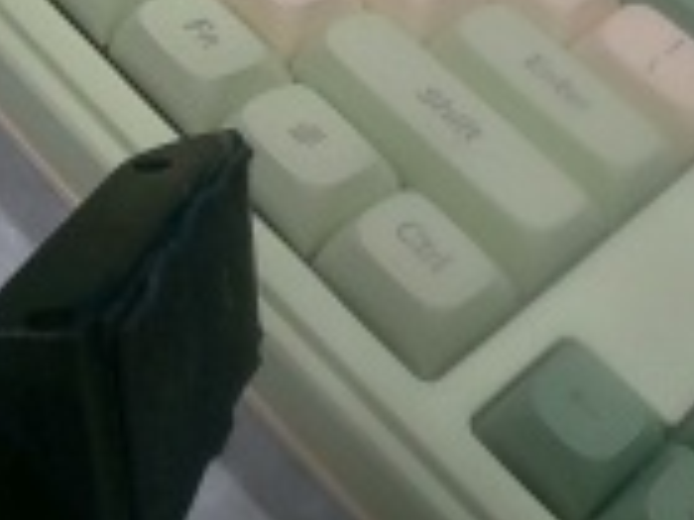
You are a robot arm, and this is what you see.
For this image, is the camera closer to the surface at x=210, y=274 or not, when compared with the green arrow keys @ x=686, y=492?
=> Yes.
Compared with the surface at x=61, y=136, is the surface at x=532, y=472 farther from the camera?
=> No.
Estimate the camera's range to the surface at x=602, y=319. I need it in cm.
=> 14.7 cm.
Need depth of the surface at x=572, y=66 from the camera. I need it in cm.
=> 16.3 cm.
In this image, is the surface at x=557, y=180 over 9 cm away from the camera?
=> Yes.
Give the depth of the surface at x=443, y=151 relative to the camera. I need it in cm.
=> 15.1 cm.
